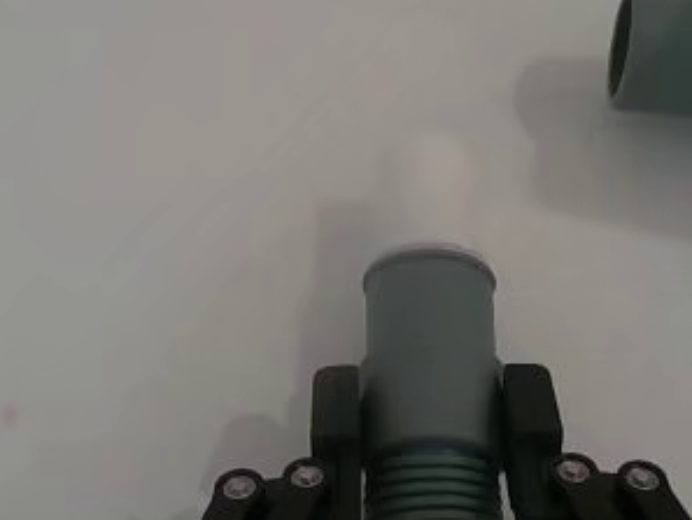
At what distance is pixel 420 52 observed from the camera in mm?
255

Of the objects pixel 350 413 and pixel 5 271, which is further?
pixel 5 271

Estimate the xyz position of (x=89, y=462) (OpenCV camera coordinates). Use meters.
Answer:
(-0.055, 0.044, 0.202)

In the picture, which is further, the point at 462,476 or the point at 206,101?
the point at 206,101

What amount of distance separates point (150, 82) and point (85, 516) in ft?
0.369

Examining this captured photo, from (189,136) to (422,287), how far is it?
93 mm

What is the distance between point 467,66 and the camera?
25.3 cm

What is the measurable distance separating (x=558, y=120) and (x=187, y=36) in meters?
0.103

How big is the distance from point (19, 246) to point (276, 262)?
61mm

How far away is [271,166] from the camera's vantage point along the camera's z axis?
9.29 inches

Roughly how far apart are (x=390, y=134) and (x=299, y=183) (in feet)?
0.093

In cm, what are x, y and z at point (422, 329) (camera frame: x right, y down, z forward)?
(1.4, 1.3, 16.8)

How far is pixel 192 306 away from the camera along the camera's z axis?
0.715ft

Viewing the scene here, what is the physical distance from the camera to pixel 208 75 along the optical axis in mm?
248

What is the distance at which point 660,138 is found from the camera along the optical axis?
0.786 feet

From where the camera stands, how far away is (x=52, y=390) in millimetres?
209

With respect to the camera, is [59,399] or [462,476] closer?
[462,476]

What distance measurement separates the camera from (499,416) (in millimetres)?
162

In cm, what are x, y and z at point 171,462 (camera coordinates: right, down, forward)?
(-3.8, 4.4, 20.2)

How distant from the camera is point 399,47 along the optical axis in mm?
256

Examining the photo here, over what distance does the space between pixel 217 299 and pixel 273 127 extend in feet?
0.166
